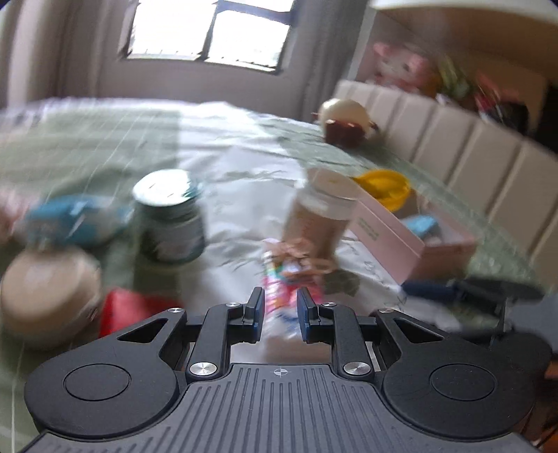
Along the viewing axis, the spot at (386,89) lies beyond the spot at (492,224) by 44.1 centimeters.
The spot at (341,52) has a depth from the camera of 180.5 centimeters.
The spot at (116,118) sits 68.7 centimeters from the camera.
